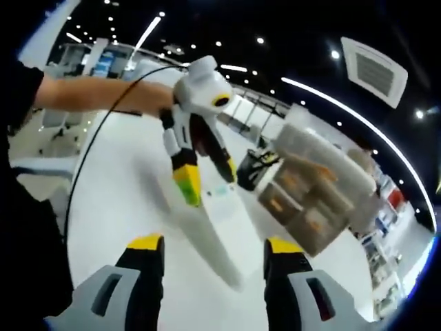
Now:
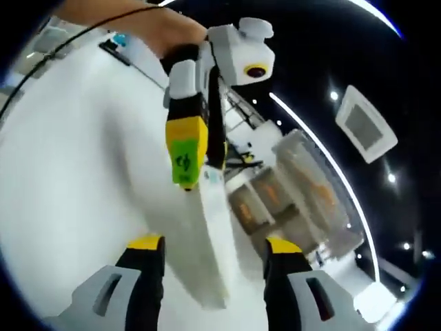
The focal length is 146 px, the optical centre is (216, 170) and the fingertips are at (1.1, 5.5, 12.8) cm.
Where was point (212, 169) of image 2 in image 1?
[222, 187]
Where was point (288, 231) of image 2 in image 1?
[318, 212]
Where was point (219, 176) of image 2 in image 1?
[230, 187]
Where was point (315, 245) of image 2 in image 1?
[347, 221]
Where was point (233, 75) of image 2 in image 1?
[207, 110]
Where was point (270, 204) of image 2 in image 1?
[294, 193]
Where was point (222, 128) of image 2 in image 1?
[221, 151]
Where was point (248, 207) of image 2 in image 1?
[277, 200]
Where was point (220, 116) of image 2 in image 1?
[216, 143]
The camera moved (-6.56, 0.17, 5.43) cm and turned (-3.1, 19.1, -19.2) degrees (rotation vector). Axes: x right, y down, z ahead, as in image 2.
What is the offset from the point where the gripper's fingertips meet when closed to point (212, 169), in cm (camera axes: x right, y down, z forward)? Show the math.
Same point in image 1: (222, 187)
Lens distortion: small
With the camera's turn undone = (222, 187) rotated by (3.1, -19.1, 19.2) degrees = (168, 172)
Shift in x = 168 - 212 = -44 px
Pixels from centre = 168 - 216 = -48 px
Depth = (focal length × move right - pixels from centre × move ahead) / shift = (146 × (-6.56) - (-48) × 5.43) / (-44) = (-957.76 - (-260.64)) / (-44) = -697.12 / (-44) = 15.8 cm
Right of the camera = (x - centre x) × depth / focal length = (212 - 216) × 15.8 / 146 = -0.4 cm
Down from the camera = (y - centre y) × depth / focal length = (169 - 170) × 15.8 / 146 = -0.1 cm
Offset = (right, down, depth) - fingertips = (-0.4, -0.1, 15.8) - (1.1, 5.5, 12.8) = (-1.5, -5.6, 3.0) cm
Between the fingers? no
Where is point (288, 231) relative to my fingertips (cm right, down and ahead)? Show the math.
Same point in image 1: (318, 212)
Lens distortion: too large to triangulate
Estimated depth ≈ 26.5 cm
Right of the camera ≈ 15.2 cm
Down from the camera ≈ 12.9 cm
Offset = (right, down, depth) - fingertips = (15.2, 12.9, 26.5) - (1.1, 5.5, 12.8) = (14.1, 7.4, 13.7) cm
Between the fingers? no
